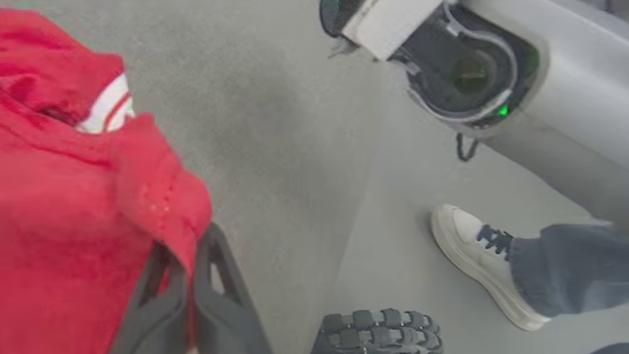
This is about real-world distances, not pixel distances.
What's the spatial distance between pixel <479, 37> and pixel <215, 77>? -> roughly 19.2 cm
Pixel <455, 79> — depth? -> roughly 24.6 cm
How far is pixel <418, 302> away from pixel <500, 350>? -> roughly 22.4 cm
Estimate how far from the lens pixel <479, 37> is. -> roughly 24.1 cm
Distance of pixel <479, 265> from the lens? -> roughly 109.7 cm
